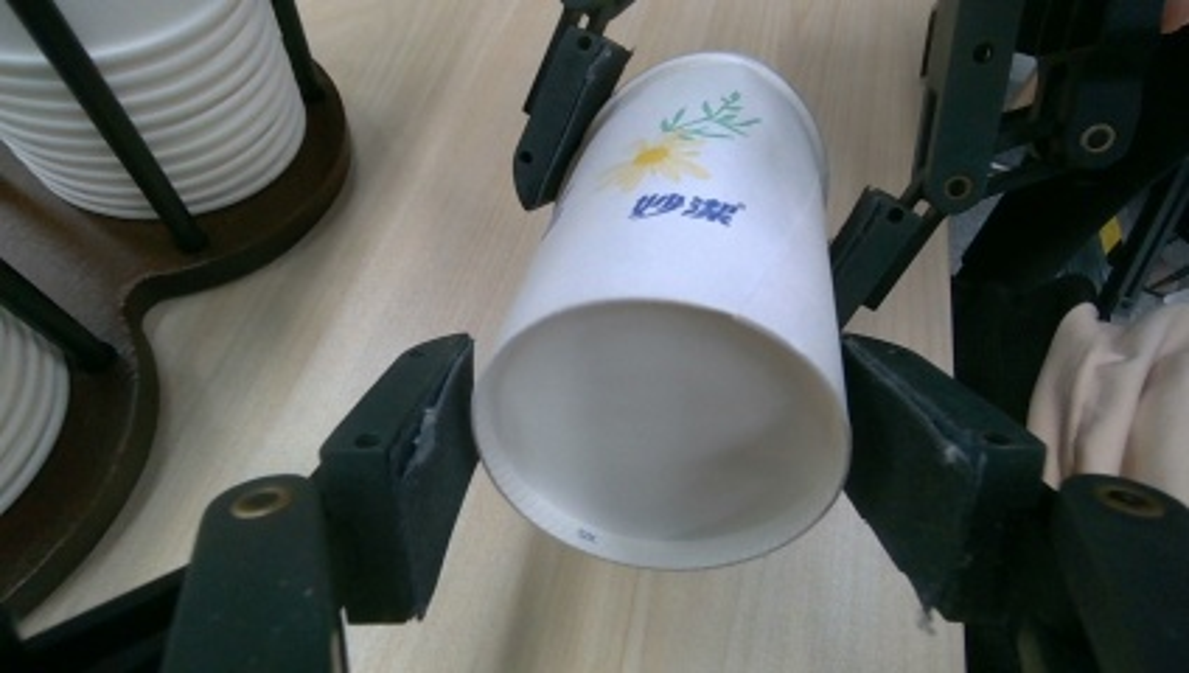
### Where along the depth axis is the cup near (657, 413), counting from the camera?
0.085 metres

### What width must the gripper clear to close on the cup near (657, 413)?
0.047 metres

